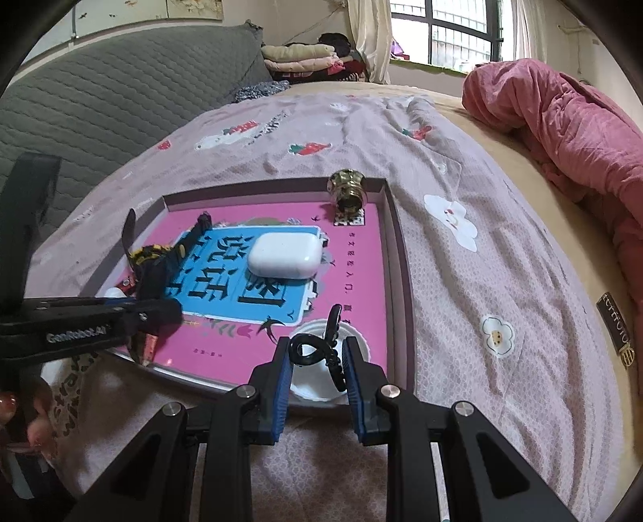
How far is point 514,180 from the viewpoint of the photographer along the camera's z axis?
0.331m

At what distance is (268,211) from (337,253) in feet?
0.353

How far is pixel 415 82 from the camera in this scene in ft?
5.947

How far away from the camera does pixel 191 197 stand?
286mm

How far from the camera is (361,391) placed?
0.256 ft

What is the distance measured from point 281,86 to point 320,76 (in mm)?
386

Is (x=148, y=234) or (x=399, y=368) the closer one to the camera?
(x=399, y=368)

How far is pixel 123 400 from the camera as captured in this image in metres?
0.139

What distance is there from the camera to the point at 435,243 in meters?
0.209

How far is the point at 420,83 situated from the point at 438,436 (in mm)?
2929

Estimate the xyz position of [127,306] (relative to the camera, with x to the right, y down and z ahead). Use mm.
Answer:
(-114, 15, 113)

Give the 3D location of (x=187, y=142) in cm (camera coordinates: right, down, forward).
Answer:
(-35.0, -36.6, 51.0)

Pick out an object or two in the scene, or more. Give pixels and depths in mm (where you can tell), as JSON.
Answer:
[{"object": "pink quilt", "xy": [570, 133]}, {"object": "grey quilted headboard", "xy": [120, 92]}, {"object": "bed", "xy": [361, 133], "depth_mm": 416}, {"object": "daylit barred window", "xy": [449, 31]}]

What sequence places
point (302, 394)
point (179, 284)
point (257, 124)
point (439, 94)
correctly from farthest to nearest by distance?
point (439, 94)
point (257, 124)
point (179, 284)
point (302, 394)

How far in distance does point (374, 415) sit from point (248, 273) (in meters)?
0.163

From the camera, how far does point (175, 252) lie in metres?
0.198

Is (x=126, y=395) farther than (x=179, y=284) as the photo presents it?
No

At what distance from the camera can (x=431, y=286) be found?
18.8cm
